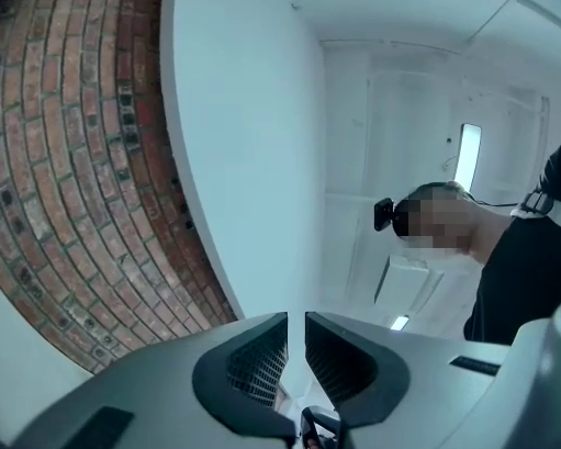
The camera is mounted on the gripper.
Find the real distance, not the image one, between the surface at (220, 125) and the surface at (323, 148). 1.42 metres
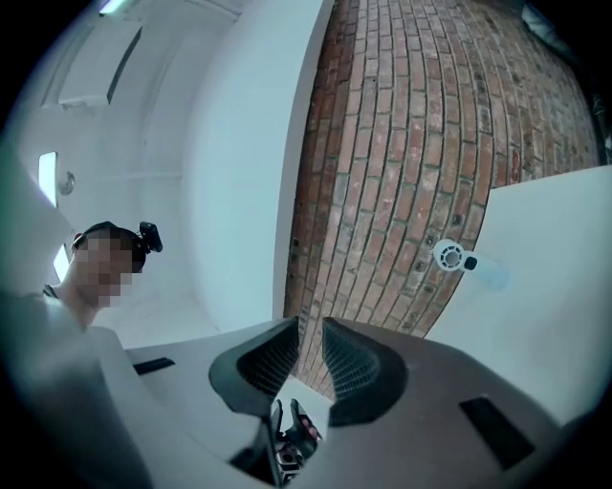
Find the real distance, not the image one, between the surface at (348, 139) and the surface at (364, 302). 0.63 metres
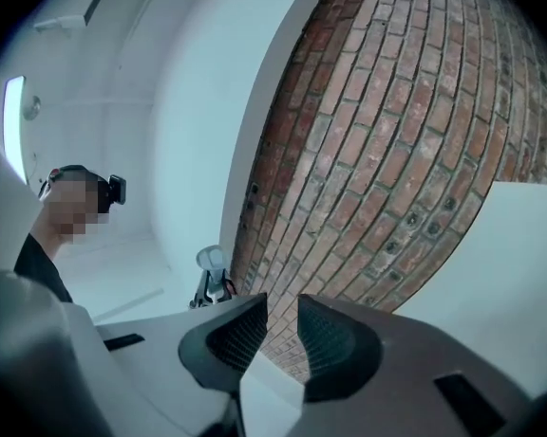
Find the real distance, not the image one, between the surface at (279, 220) and the surface at (263, 116). 0.37 metres
